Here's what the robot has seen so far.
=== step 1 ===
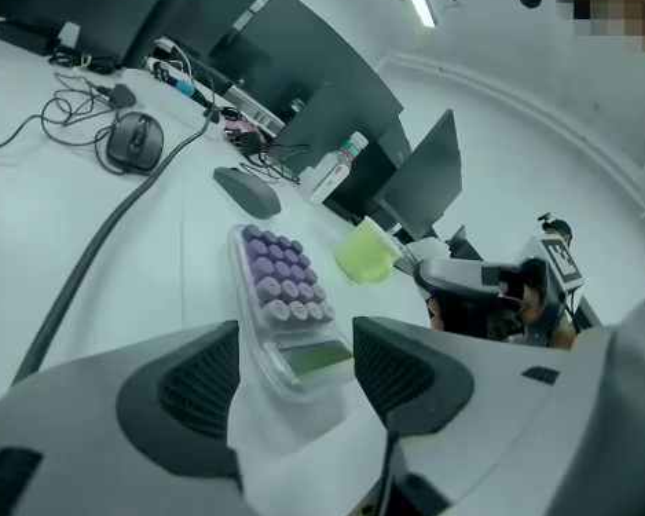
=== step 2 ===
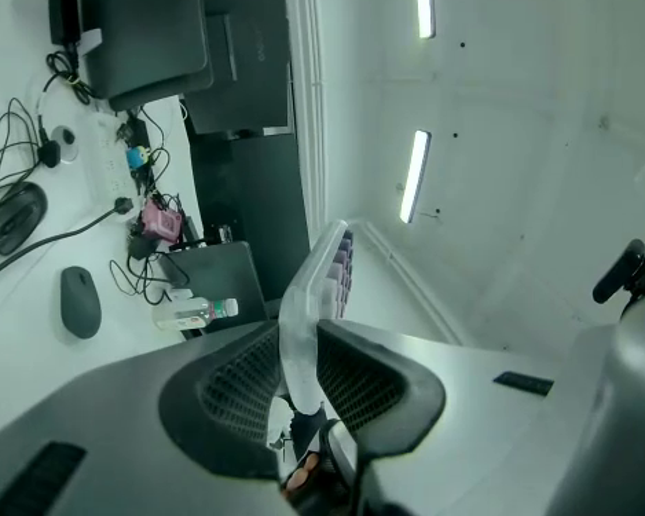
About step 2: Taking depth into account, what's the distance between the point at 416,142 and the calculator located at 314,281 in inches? 101.0
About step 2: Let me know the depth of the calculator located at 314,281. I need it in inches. 4.6
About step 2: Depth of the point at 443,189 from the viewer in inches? 100.9
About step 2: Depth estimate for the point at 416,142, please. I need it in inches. 80.9
